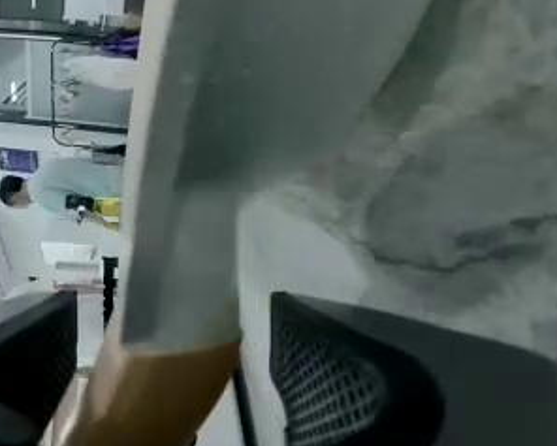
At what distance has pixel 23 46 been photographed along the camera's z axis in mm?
1497

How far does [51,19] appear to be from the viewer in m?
1.463

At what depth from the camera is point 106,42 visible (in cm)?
161.3

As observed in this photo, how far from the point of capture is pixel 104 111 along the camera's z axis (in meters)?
2.288

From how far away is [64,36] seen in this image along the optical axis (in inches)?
62.96

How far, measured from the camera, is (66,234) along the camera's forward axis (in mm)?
2593

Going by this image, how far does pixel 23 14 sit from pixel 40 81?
0.683m

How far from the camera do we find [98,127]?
2385 millimetres

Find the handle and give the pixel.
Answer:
(136, 435)

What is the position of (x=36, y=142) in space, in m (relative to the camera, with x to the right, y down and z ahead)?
(-2.203, -0.689, 1.911)

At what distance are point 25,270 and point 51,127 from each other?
2389 millimetres

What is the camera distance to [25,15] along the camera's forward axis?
131.7cm

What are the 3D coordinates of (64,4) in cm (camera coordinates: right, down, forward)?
(-164.8, -180.7, 143.5)
